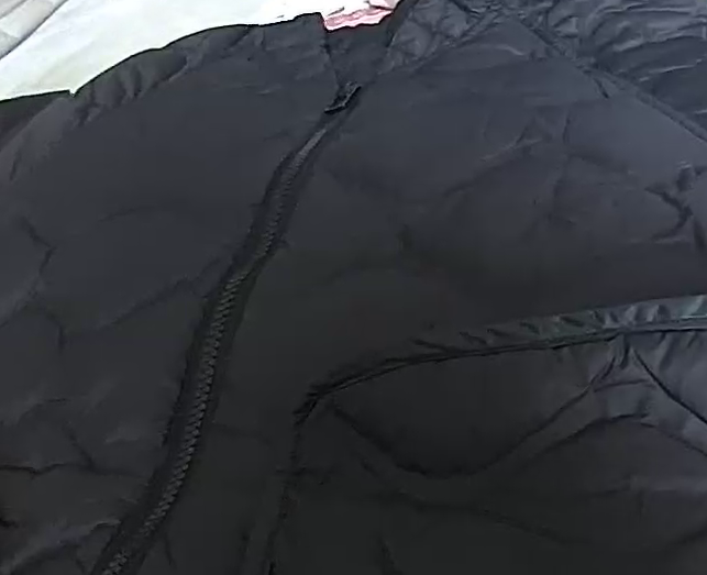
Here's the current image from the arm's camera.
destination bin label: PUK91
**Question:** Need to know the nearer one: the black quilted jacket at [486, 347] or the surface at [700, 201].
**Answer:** black quilted jacket at [486, 347]

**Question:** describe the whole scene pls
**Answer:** A dark padded garment with a long zipper fills most of the view, with stitched seams and wrinkles across its shiny fabric. Behind it at the top there's a whitish surface and a small patch of pink or red.

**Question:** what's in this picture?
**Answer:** A close-up of a dark, puffy zip-up garment that looks like a jacket.

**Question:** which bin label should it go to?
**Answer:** PUK91

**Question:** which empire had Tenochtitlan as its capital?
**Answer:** Tenochtitlan was the capital of the Aztec Empire.

